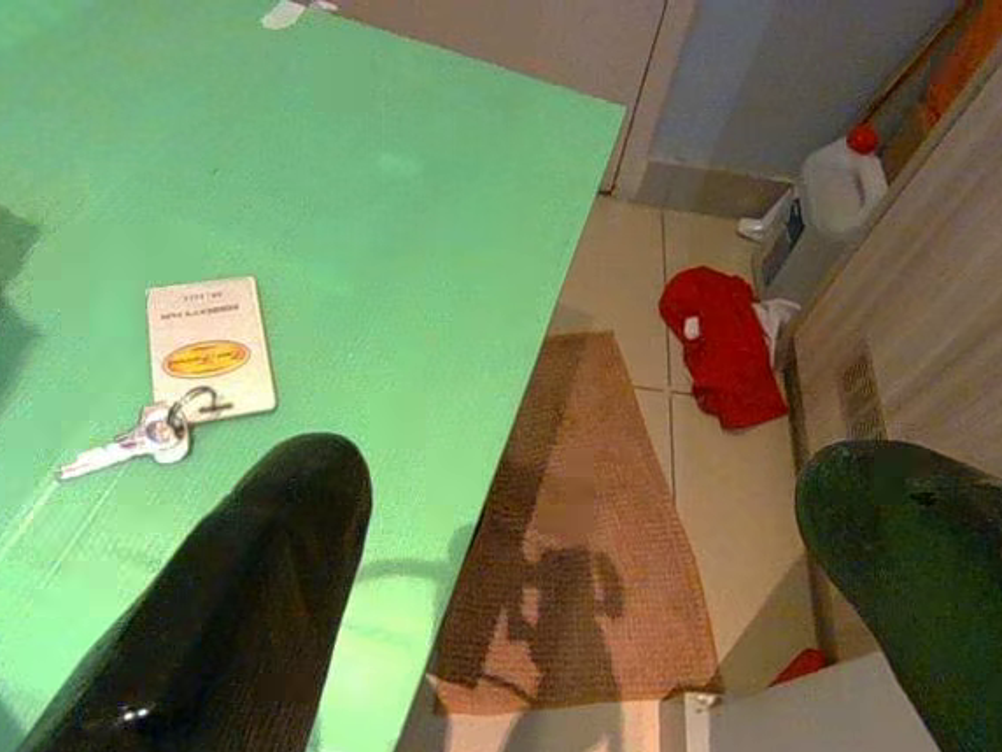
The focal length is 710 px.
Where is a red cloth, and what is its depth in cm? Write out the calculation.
Pixel: (726, 358)
Endpoints: (695, 269), (747, 427)
Size in pixels = sqrt((747 - 695)**2 + (427 - 269)**2) = 166 px
Actual size ~ 24.3 cm
Distance = focal length * actual size / size in pixels = 710 * 24.3 / 166 = 103.9 cm
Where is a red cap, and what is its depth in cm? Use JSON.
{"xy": [862, 139], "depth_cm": 88.2}
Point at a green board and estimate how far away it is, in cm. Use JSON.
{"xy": [400, 188], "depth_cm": 40.4}
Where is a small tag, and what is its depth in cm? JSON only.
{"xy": [205, 325], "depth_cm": 33.4}
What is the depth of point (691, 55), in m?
0.927
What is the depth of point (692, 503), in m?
0.906
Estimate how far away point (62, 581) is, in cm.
26.9
